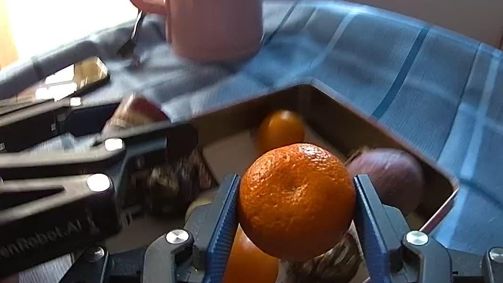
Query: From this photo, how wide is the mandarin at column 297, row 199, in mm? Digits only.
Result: 43
